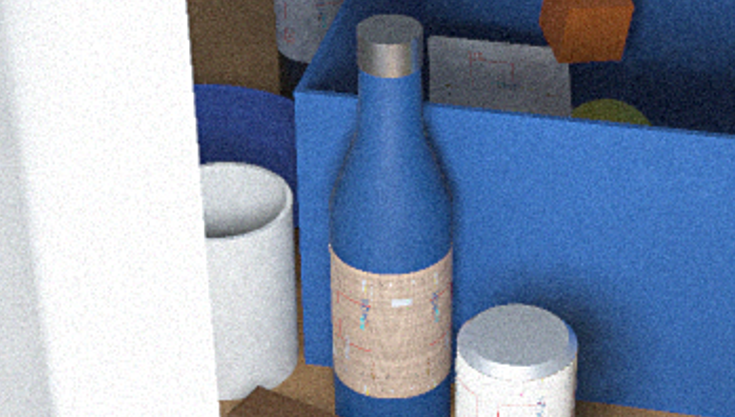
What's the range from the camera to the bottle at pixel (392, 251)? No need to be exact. 88 cm
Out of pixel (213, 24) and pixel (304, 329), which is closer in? pixel (304, 329)
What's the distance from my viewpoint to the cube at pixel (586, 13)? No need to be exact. 110 cm
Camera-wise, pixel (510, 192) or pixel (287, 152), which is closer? pixel (510, 192)
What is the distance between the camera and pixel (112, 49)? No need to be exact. 45 cm
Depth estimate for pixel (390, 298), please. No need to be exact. 90 cm
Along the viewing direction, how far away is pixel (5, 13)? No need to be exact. 44 cm
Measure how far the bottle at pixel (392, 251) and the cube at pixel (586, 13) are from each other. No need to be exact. 28 cm
